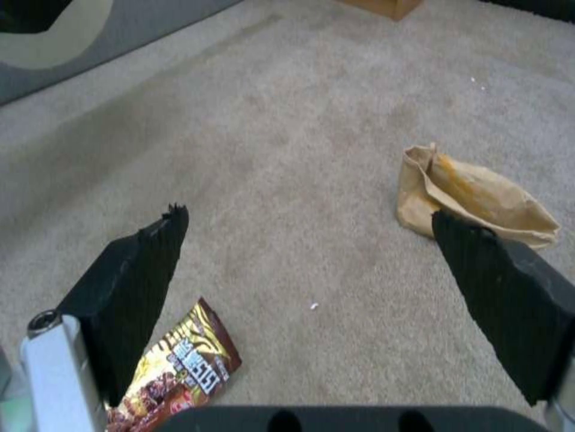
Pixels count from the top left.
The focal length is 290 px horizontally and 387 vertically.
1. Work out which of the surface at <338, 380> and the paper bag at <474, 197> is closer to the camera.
surface at <338, 380>
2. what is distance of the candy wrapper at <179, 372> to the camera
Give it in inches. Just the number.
11.5
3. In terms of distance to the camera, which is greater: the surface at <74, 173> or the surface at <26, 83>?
surface at <26, 83>
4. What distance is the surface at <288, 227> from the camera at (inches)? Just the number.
16.2
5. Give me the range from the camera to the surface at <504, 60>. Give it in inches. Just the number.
28.5
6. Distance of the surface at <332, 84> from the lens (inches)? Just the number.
25.2
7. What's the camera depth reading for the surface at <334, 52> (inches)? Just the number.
28.9
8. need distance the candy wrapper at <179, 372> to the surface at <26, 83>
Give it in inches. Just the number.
24.1
